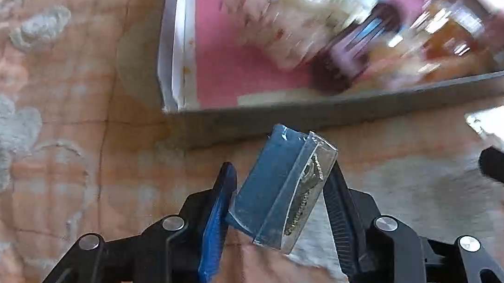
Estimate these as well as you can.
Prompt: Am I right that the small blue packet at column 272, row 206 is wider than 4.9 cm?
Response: no

